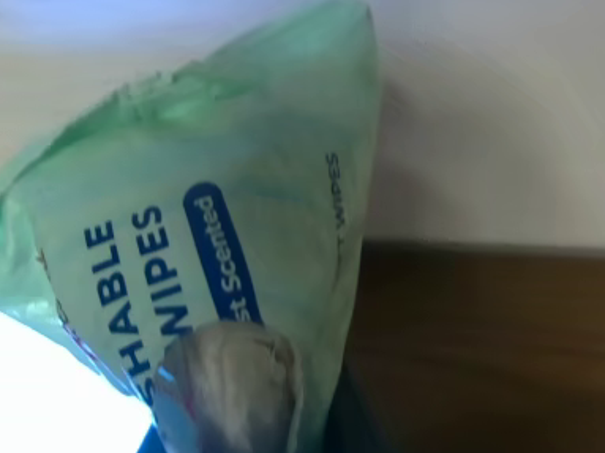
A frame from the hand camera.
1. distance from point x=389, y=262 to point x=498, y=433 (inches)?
approx. 3.3 inches
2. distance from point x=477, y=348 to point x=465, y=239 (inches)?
approx. 2.1 inches
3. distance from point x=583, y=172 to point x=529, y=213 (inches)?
approx. 1.4 inches
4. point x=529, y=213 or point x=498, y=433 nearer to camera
point x=498, y=433
